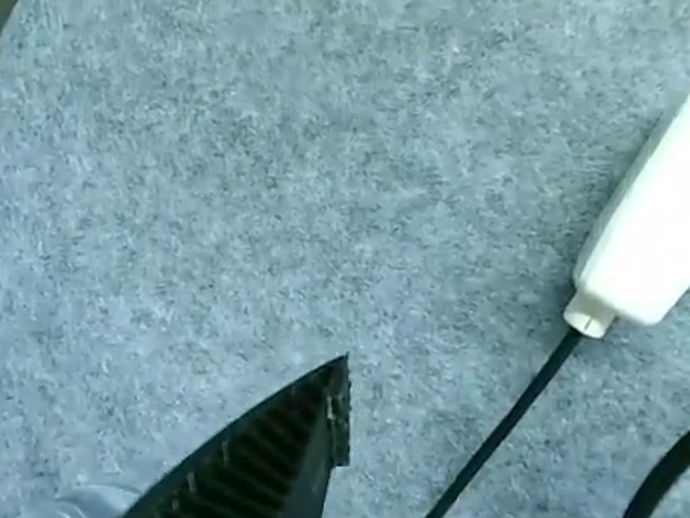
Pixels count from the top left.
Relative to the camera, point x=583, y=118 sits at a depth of 16.1 centimeters.
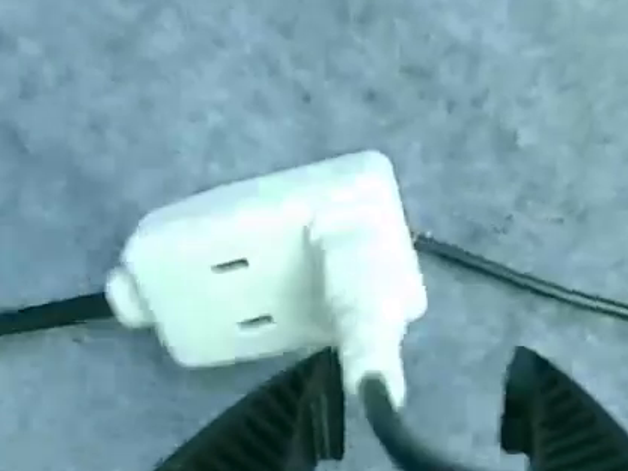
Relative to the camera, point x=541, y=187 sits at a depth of 12.8 centimeters.
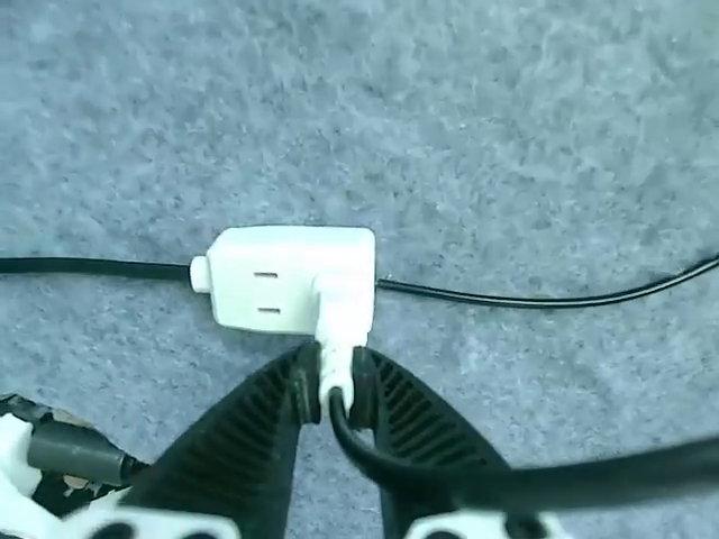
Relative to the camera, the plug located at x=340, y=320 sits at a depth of 13.2 centimeters.
